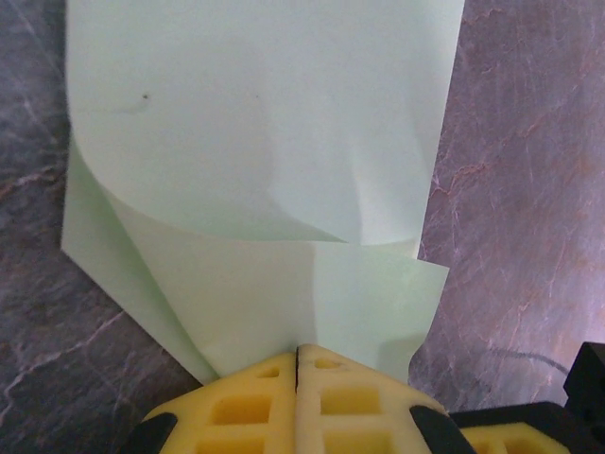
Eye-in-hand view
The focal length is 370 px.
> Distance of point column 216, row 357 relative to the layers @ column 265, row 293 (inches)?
0.7 inches
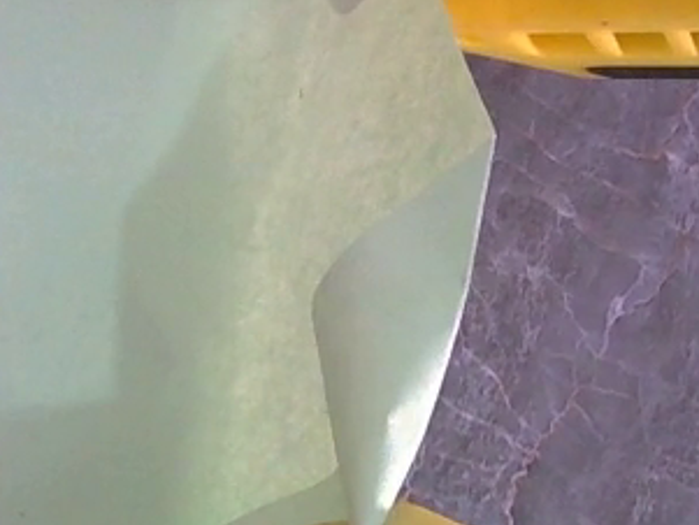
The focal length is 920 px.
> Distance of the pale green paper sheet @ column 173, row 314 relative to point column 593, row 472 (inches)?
3.0 inches
